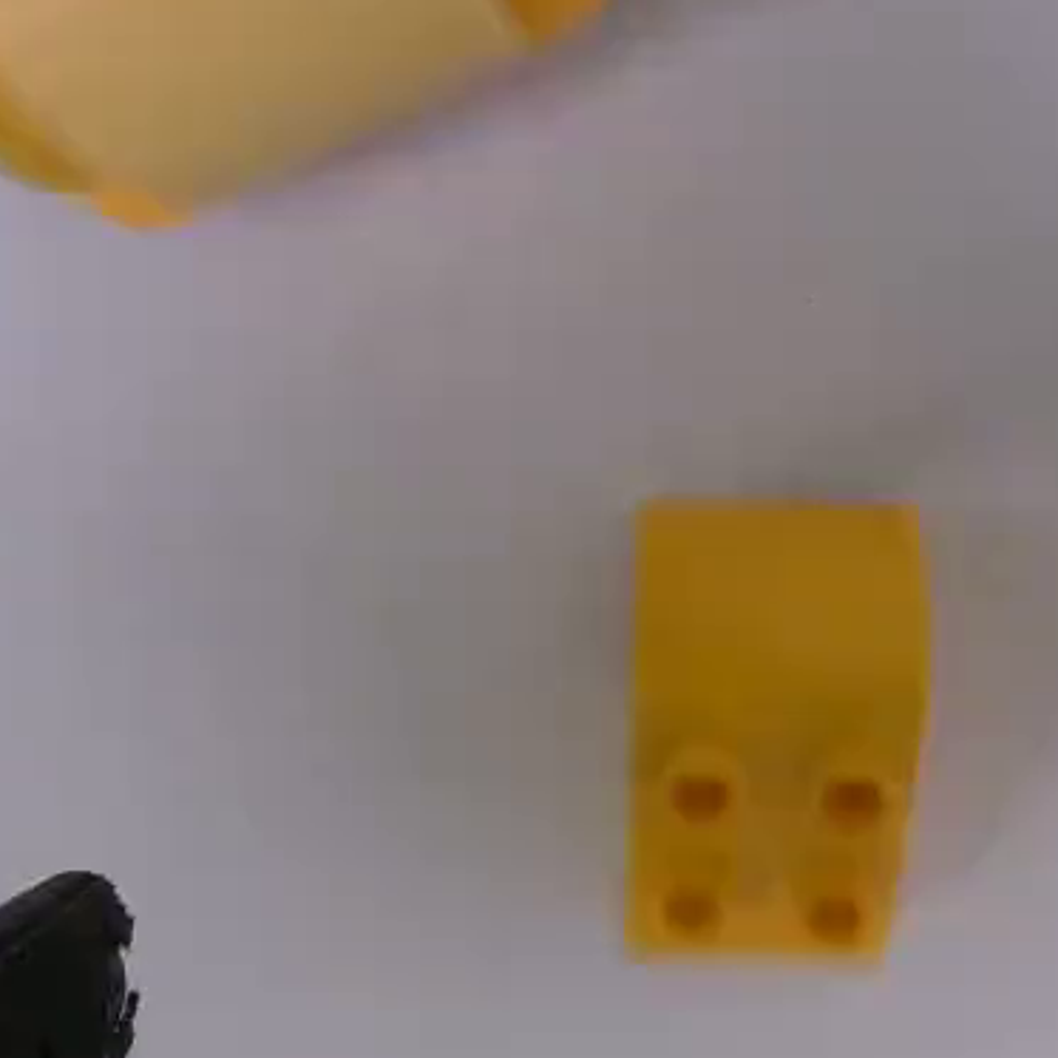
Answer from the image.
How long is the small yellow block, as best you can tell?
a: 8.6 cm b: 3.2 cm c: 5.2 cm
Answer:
c: 5.2 cm
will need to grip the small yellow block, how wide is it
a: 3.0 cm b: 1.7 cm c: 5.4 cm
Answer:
a: 3.0 cm
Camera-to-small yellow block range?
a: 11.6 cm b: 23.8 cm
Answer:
a: 11.6 cm
